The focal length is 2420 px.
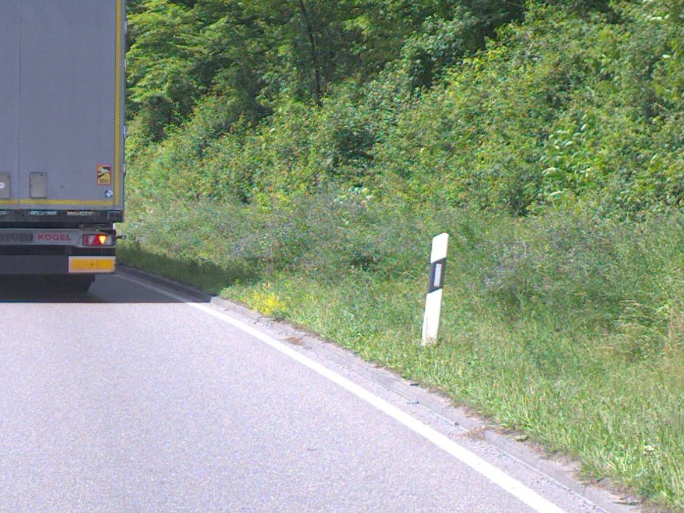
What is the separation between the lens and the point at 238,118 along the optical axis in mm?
52372

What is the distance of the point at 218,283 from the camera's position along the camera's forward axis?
31373 millimetres

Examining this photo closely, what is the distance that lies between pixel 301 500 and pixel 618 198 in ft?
49.3

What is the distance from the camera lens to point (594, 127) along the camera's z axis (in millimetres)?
28400

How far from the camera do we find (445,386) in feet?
55.1

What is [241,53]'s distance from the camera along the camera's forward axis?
198 feet

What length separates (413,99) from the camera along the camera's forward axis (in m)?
37.4

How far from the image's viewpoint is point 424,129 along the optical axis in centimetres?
3296

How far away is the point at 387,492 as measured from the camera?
11719 millimetres

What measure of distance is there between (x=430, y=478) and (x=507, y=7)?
27.2 meters

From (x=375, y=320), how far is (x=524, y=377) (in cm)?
498

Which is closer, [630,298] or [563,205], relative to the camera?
[630,298]

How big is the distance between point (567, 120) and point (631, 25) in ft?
5.04

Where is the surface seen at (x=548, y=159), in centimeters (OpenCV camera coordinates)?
(258, -120, 3027)

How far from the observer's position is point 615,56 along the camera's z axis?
29.1 meters

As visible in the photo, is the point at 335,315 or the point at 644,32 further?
the point at 644,32

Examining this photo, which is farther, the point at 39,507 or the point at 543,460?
the point at 543,460

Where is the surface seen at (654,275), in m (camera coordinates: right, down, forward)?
(2.65, 0.16, 20.73)

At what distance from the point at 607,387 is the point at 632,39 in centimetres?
1245

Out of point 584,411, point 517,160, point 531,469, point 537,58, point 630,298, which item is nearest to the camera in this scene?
point 531,469

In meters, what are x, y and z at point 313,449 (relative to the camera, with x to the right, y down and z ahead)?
(-0.16, 1.08, 13.64)

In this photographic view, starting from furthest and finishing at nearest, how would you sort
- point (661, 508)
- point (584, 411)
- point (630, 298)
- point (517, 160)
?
point (517, 160) → point (630, 298) → point (584, 411) → point (661, 508)

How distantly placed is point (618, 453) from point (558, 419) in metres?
1.36
